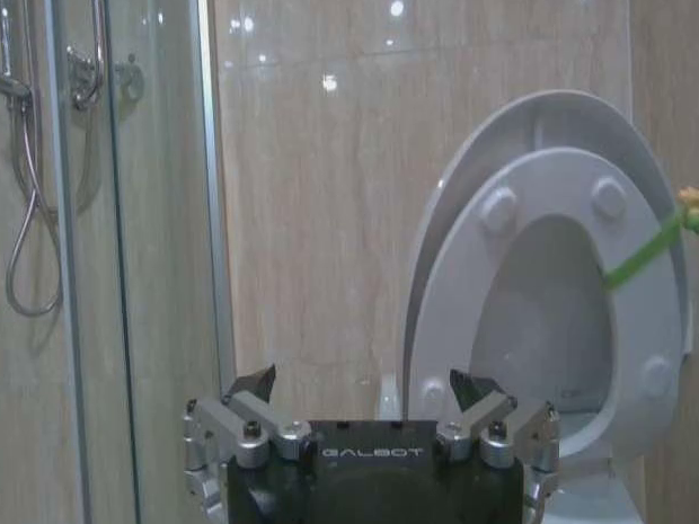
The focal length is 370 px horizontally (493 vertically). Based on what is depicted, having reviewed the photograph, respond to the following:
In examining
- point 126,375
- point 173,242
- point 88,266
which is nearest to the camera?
point 88,266

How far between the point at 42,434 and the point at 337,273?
848 mm

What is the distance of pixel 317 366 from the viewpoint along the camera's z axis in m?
0.910

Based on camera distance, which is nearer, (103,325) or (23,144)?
(103,325)

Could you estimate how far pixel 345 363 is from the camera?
0.909 meters

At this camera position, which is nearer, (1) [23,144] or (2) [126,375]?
(2) [126,375]

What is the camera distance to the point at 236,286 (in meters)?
0.933

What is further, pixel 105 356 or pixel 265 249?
pixel 265 249

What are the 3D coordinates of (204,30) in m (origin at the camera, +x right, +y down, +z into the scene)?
(-0.371, -0.441, 0.927)

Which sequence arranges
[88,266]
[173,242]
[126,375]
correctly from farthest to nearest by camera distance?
[173,242]
[126,375]
[88,266]

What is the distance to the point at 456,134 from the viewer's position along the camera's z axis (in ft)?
3.059

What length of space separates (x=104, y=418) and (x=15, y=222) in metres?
0.710

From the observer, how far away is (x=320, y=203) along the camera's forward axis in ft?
3.084

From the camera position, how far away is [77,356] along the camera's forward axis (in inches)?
20.46

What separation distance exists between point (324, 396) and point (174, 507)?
361mm

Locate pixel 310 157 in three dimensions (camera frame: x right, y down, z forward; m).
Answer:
(-0.104, -0.203, 0.949)

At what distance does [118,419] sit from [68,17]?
1.554 feet

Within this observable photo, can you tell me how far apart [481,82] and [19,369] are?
133.7 centimetres

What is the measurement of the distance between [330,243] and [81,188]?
53.1 cm

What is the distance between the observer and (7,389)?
3.171ft

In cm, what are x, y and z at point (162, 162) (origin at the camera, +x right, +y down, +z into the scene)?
(-38.1, -15.1, 74.0)

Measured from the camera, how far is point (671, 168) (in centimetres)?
84.4

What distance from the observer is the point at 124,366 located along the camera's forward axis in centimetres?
62.5
